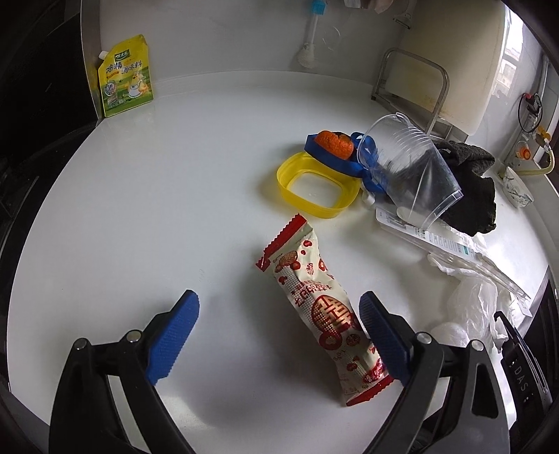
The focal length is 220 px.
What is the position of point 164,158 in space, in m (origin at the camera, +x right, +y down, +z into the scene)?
(-0.135, -0.090, 0.213)

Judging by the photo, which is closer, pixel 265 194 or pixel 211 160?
pixel 265 194

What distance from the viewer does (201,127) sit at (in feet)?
0.85

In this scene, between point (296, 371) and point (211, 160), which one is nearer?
point (296, 371)

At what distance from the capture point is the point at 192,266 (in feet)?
0.46

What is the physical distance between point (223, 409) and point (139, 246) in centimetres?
13.4

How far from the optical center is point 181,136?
0.24 m

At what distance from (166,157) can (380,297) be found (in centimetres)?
25.7

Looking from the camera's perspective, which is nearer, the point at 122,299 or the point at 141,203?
the point at 122,299

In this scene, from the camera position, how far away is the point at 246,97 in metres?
0.34

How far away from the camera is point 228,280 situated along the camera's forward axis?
13.9cm

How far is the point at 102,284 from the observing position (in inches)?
4.77

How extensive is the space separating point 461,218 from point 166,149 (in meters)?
0.33

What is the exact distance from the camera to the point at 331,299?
0.339ft

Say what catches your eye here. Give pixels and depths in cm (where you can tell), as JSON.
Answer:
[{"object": "clear cup", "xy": [412, 171]}, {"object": "yellow ring", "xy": [316, 187]}, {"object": "dark cloth", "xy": [472, 185]}, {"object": "orange peel", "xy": [334, 143], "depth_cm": 20.1}, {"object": "snack wrapper", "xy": [325, 311], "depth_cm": 10.0}]

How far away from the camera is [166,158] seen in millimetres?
213

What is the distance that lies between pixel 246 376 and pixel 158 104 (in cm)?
47.1

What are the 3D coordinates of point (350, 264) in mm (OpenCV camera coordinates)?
(54, 23, 156)
